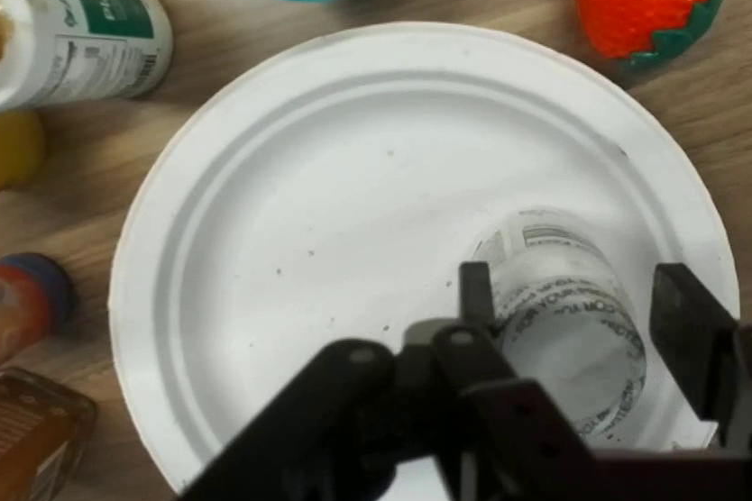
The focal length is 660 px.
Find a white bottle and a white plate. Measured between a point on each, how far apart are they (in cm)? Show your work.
White bottle: pixel (13, 31), depth ≈ 15.5 cm
White plate: pixel (409, 130), depth ≈ 23.2 cm
Gap in the image plane ≈ 8.9 cm
Depth gap = 23.2 - 15.5 = 7.7 cm
Total distance = √(gap in the image plane² + depth gap²) = √(8.9² + 7.7²) = 11.8 cm
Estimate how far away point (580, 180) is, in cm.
23.1
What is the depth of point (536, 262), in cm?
17.7
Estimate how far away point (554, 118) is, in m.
0.22
